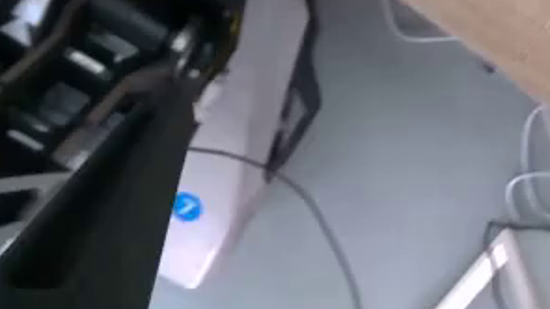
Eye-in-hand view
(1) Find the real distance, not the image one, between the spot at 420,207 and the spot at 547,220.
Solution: ~0.252 metres
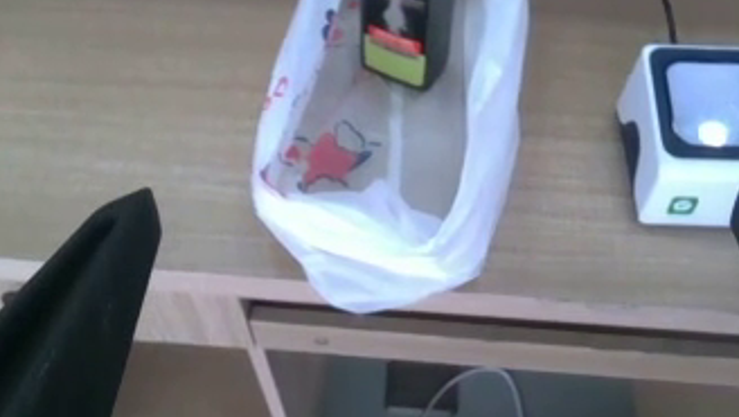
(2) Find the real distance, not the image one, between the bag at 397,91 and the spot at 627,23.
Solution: ~0.211 metres
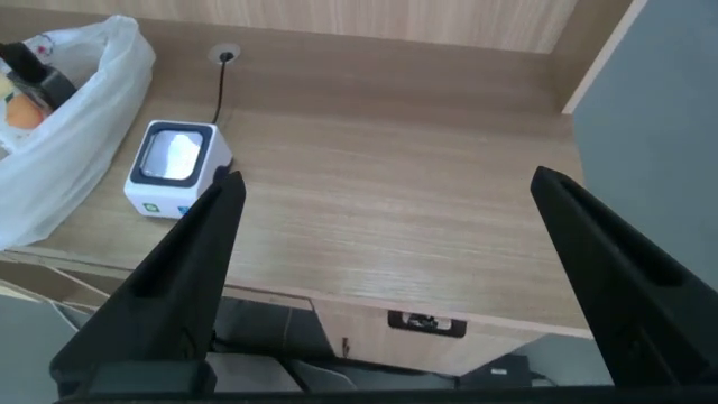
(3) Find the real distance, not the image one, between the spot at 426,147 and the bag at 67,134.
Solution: ~0.476 metres
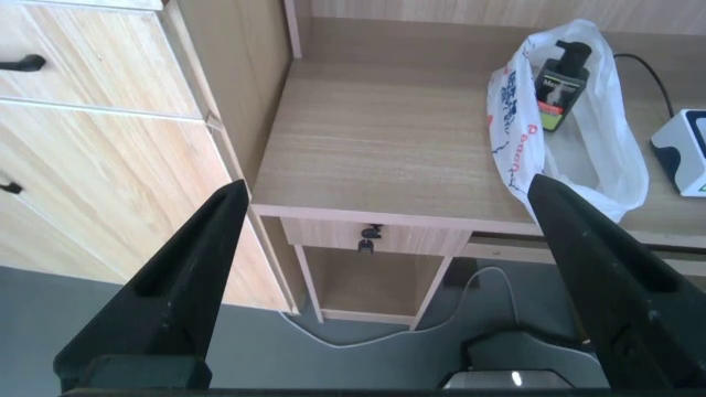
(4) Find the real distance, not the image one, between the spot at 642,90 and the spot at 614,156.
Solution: ~0.278 metres
